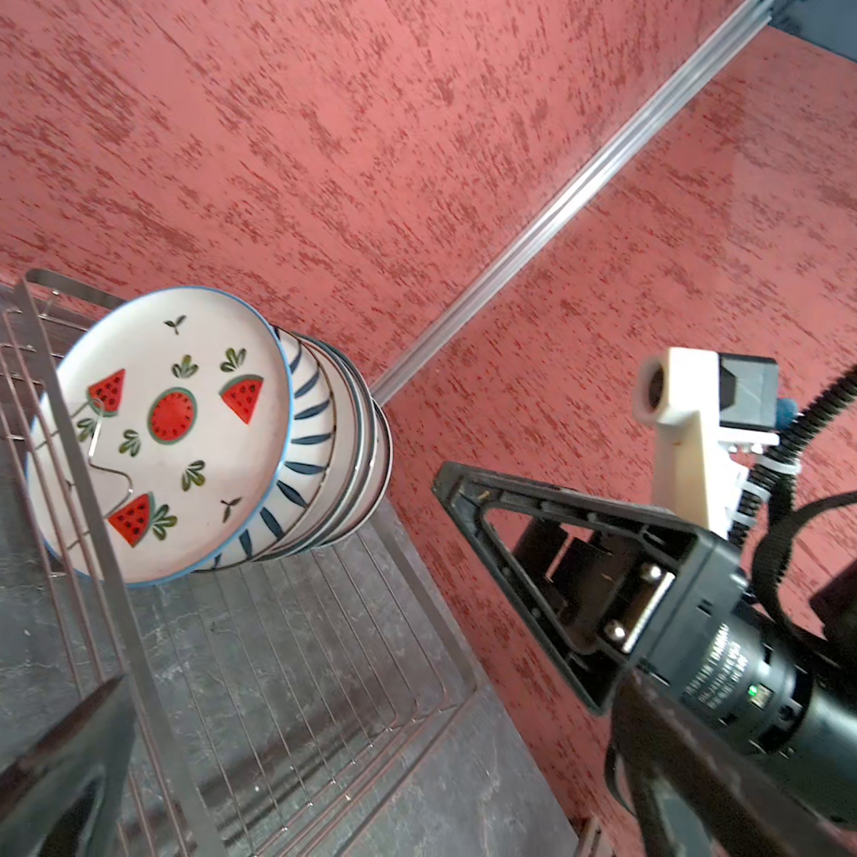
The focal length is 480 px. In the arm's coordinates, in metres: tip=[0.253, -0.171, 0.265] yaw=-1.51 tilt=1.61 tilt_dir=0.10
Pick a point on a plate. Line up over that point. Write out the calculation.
Plate: at (176, 388)
Where the gripper would land: below the picture
Offset right in the picture: about -0.078 m
Offset up in the picture: about 0.275 m
Picture right, in the arm's axes = (cos(yaw), sin(yaw)) = (cos(-1.51), sin(-1.51)) = (0.061, -0.998)
Picture up, in the arm's axes = (-sin(yaw), cos(yaw)) = (0.998, 0.061)
Move = offset right * picture right + offset up * picture up = -0.078 * (0.061, -0.998) + 0.275 * (0.998, 0.061) = (0.270, 0.095) m
New position = tip + move = (0.253, -0.171) + (0.270, 0.095) = (0.523, -0.076) m
Distance to move = sqrt(0.270^2 + 0.095^2) = 0.286 m
Lined up before moving (within 0.02 m)? 0.286 >= 0.02, so no
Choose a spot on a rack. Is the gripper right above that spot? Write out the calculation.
Rack: at (305, 680)
Where the gripper would land: below the picture
Offset right in the picture: about 0.165 m
Offset up in the picture: about 0.260 m
Picture right, in the arm's axes = (cos(yaw), sin(yaw)) = (cos(-1.51), sin(-1.51)) = (0.061, -0.998)
Picture up, in the arm's axes = (-sin(yaw), cos(yaw)) = (0.998, 0.061)
Move = offset right * picture right + offset up * picture up = 0.165 * (0.061, -0.998) + 0.260 * (0.998, 0.061) = (0.270, -0.149) m
New position = tip + move = (0.253, -0.171) + (0.270, -0.149) = (0.523, -0.320) m
Distance to move = sqrt(0.270^2 + (-0.149)^2) = 0.308 m
Lined up (within 0.02 m)? 0.308 >= 0.02, so no
